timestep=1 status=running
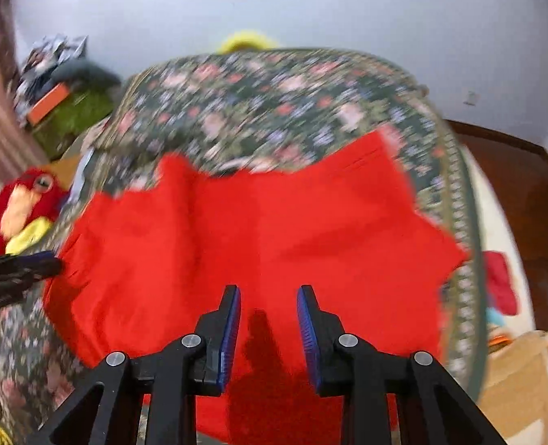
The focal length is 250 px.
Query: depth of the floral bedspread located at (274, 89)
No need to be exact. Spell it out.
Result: Seventeen inches
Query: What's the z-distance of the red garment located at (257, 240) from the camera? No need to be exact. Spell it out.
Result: Seven inches
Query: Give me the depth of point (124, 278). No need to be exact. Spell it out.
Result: Nine inches
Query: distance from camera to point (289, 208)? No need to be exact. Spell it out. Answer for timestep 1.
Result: Eight inches
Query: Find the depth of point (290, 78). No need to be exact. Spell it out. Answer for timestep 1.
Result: Seventeen inches
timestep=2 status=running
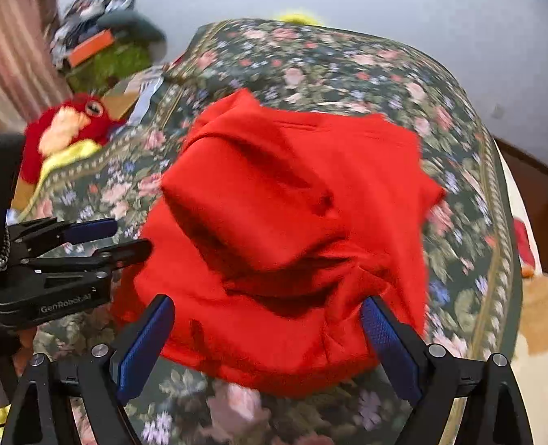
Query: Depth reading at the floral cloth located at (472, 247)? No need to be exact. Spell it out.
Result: Nine inches
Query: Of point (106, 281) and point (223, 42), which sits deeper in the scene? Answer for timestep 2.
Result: Point (223, 42)
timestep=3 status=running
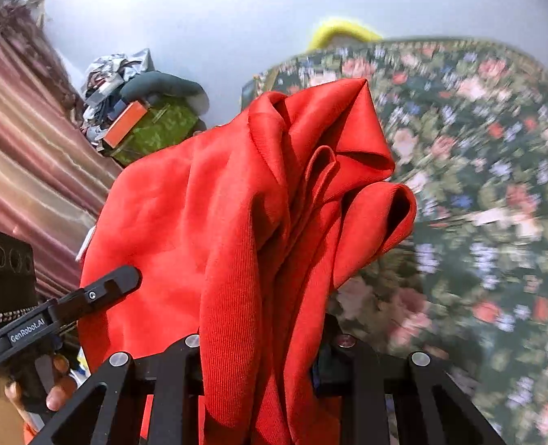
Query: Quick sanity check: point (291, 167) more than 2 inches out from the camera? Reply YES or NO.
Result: YES
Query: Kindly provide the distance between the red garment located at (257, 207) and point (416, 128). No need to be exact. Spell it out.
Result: Thirteen inches
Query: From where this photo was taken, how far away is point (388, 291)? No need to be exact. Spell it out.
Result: Nine inches
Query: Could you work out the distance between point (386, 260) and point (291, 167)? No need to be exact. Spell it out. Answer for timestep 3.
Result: Seven inches
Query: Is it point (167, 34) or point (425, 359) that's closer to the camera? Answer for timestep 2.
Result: Point (425, 359)
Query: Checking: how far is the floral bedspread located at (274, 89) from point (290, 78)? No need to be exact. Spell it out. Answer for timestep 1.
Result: Two inches
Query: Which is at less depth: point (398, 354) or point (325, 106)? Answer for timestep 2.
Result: Point (398, 354)
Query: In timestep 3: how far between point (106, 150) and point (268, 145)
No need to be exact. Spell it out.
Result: Sixty-two inches
